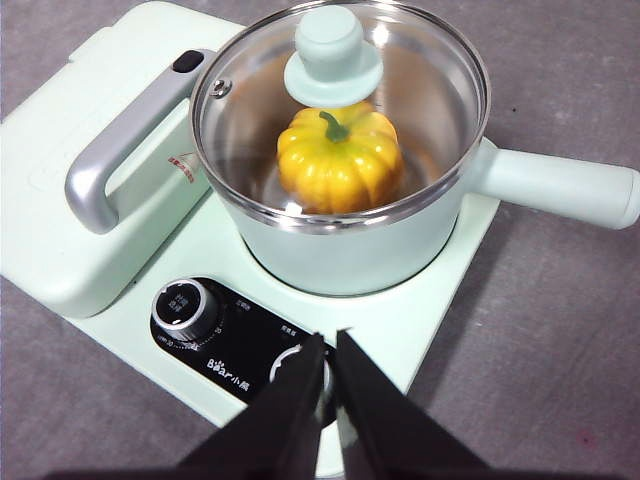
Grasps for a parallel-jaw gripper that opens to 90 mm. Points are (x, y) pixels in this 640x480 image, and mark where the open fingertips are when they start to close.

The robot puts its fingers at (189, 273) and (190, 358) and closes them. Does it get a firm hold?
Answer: Yes

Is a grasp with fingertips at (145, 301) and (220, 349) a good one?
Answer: Yes

